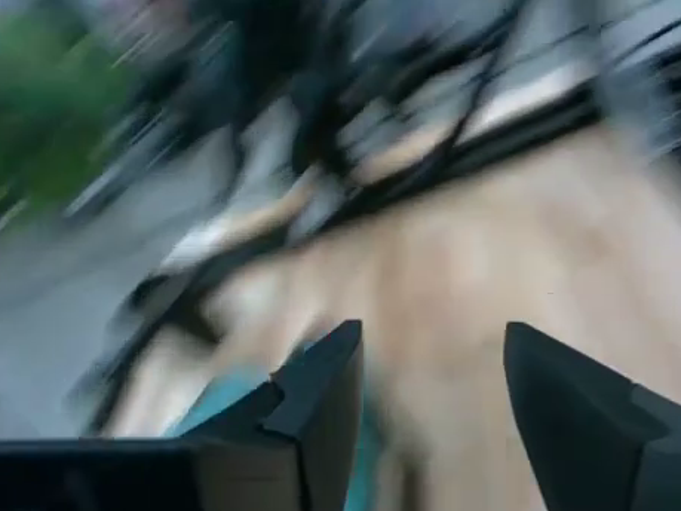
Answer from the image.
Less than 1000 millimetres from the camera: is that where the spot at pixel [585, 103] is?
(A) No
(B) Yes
(B) Yes
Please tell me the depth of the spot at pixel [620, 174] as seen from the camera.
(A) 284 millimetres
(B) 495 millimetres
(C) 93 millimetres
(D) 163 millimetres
(B) 495 millimetres
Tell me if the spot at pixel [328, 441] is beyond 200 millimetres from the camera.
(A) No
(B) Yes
(A) No
